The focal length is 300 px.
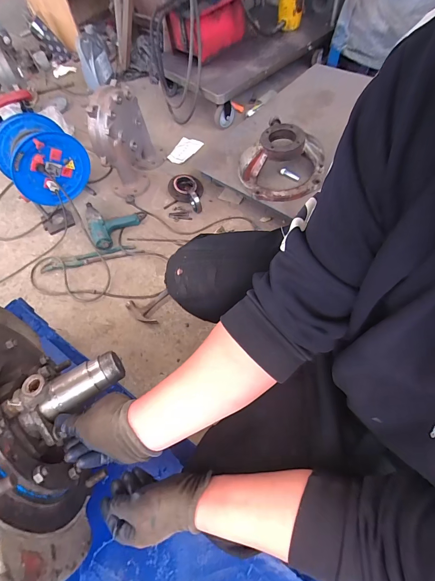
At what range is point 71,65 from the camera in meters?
2.088

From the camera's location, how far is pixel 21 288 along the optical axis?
116.0 cm

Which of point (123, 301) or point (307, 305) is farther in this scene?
point (123, 301)

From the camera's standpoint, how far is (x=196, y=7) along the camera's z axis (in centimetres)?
145.3

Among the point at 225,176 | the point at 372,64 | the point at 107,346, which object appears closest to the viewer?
the point at 107,346

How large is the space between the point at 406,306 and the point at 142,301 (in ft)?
3.071

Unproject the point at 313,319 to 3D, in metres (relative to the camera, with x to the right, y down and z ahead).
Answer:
(0.102, 0.031, 0.318)

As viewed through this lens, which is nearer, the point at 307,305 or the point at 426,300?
the point at 426,300

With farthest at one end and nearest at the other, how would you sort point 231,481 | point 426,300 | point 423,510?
1. point 231,481
2. point 423,510
3. point 426,300

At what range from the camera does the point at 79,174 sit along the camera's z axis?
1.254m

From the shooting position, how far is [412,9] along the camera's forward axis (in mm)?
1401

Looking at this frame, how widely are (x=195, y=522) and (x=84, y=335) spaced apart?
78.8cm

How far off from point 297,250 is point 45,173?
3.973 ft

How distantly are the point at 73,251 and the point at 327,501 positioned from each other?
1220mm

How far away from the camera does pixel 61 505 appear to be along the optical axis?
0.419 meters

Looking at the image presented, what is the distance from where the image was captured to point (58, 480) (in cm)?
42.9

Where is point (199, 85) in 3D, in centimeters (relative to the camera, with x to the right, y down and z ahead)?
(-10.0, -111.9, 162.8)

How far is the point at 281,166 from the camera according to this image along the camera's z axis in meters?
1.166

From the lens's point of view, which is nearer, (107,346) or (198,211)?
(107,346)

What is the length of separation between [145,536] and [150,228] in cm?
105.4

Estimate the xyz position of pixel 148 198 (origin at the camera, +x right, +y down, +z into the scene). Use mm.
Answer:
(-312, -413, 1343)

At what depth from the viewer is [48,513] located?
1.291ft

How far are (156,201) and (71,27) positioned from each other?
5.597 ft
